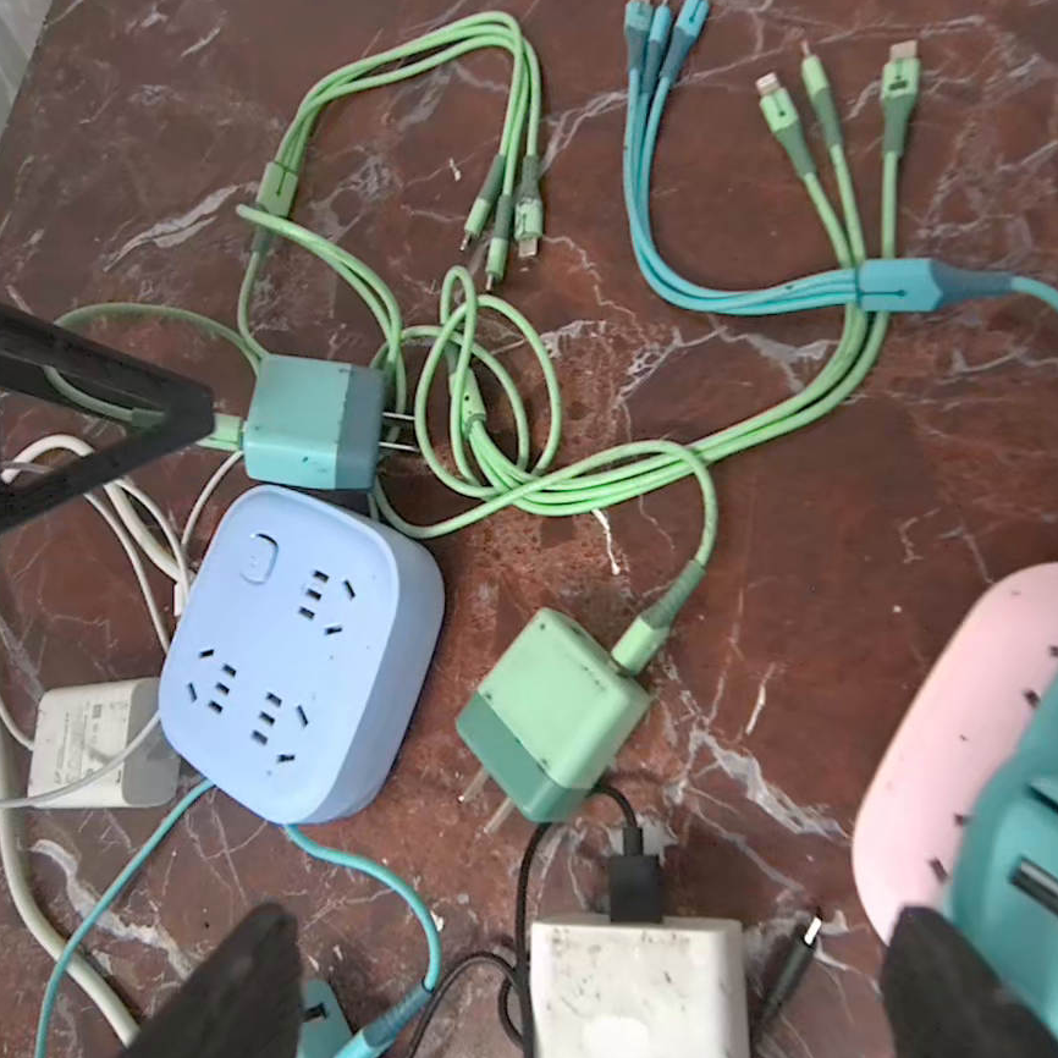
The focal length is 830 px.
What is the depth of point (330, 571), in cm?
28.7
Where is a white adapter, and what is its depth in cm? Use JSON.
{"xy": [638, 1042], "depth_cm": 20.4}
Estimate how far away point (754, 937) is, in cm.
23.0
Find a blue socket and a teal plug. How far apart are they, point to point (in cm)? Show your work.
Blue socket: at (301, 661), depth ≈ 28.3 cm
Teal plug: at (315, 423), depth ≈ 29.6 cm
Gap in the image plane ≈ 7.7 cm
Depth gap = 29.6 - 28.3 = 1.3 cm
Straight-line distance = √(gap in the image plane² + depth gap²) = √(7.7² + 1.3²) = 7.8 cm
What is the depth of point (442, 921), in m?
0.27
